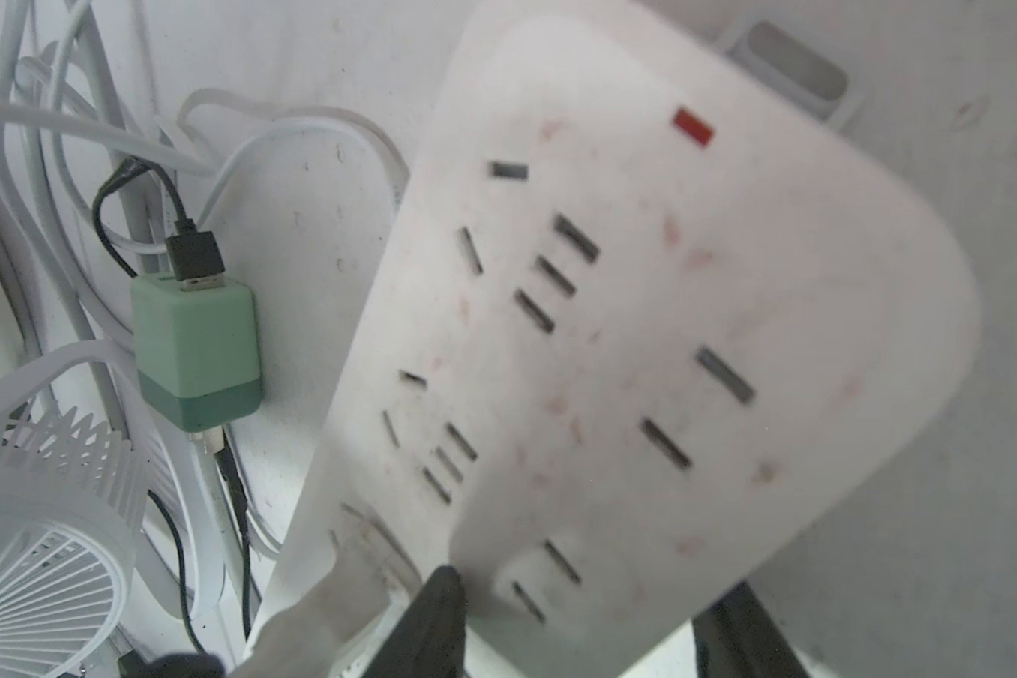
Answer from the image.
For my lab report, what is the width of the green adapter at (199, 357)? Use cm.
4 centimeters.

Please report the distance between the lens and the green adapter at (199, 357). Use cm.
16 centimeters.

